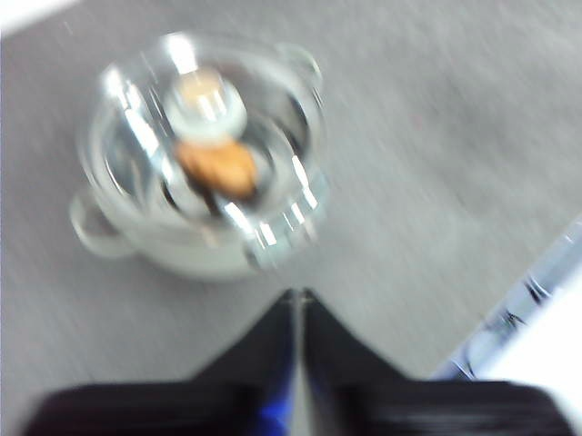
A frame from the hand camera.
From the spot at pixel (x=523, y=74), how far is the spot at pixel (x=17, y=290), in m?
Approximately 0.758 meters.

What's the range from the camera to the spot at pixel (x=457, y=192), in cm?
It's 55.7 centimeters away.

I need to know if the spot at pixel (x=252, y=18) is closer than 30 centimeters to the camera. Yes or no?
No.

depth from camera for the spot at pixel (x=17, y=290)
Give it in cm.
The camera is 47.5 centimeters from the spot at pixel (x=17, y=290).

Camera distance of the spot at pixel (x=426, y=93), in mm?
The spot at pixel (x=426, y=93) sits about 622 millimeters away.

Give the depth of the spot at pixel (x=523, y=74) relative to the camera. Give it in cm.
I'd say 64.6 centimeters.

